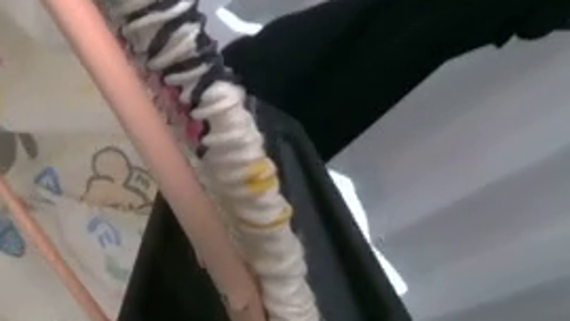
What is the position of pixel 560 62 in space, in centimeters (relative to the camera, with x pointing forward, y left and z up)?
(125.6, -46.5, 17.1)

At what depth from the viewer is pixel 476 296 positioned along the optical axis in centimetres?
145.4

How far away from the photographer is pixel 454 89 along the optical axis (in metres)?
1.39

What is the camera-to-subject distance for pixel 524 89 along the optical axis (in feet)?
4.30

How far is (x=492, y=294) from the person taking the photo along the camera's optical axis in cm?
142.7

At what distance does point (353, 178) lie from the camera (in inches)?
64.68

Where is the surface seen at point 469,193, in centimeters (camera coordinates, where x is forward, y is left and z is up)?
(144.0, -35.9, -6.3)

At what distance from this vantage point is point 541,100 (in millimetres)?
1296

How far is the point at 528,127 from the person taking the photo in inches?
52.14

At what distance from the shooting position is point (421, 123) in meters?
1.47

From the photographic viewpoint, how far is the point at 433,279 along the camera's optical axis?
153.9cm
